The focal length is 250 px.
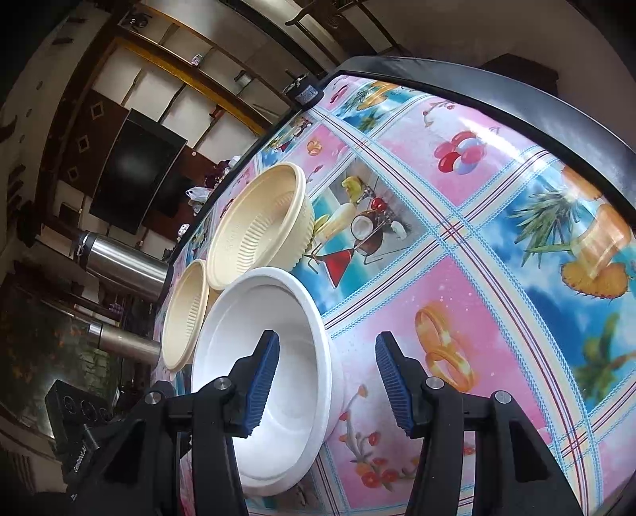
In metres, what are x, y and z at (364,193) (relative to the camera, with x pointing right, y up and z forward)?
(0.033, 0.066, 0.194)

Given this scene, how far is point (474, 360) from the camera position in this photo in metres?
0.10

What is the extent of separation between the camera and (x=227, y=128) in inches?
71.52

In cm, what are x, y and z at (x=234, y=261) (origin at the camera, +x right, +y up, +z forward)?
(-10.0, 1.3, 25.9)

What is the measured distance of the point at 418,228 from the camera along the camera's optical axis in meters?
0.15

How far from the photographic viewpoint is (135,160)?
5.095 feet

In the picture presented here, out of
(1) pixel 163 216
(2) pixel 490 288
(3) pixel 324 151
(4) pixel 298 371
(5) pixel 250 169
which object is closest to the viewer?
(2) pixel 490 288

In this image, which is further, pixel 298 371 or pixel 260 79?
pixel 260 79

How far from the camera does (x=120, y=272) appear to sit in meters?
0.47

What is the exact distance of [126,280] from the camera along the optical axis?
482 mm

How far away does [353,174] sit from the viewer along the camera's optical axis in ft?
0.69

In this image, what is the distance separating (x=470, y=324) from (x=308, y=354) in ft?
0.36

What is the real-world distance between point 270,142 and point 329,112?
0.17 metres

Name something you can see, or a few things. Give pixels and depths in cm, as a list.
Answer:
- large beige ribbed bowl (254, 226): 28.0 cm
- tablecloth (476, 238): 11.9 cm
- smaller beige bowl (185, 314): 30.9 cm

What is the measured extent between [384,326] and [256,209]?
0.671 feet

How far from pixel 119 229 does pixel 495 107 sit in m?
3.14

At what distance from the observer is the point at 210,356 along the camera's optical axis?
6.72 inches

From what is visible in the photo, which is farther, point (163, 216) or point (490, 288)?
point (163, 216)
